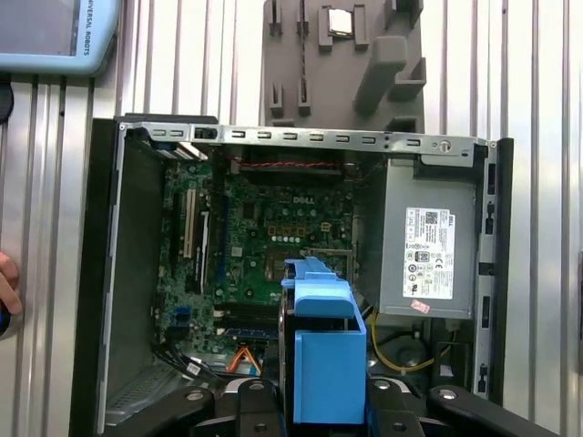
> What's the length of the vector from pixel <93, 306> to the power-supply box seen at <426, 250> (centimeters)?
Around 29.0 cm.
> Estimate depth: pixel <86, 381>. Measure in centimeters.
Around 30.3 cm.
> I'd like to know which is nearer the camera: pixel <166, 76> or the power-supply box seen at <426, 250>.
The power-supply box seen at <426, 250>.
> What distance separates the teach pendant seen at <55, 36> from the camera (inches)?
Around 18.4 in.
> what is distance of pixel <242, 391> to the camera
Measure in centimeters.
Around 11.0 cm.
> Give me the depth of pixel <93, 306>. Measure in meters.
Around 0.306 m.
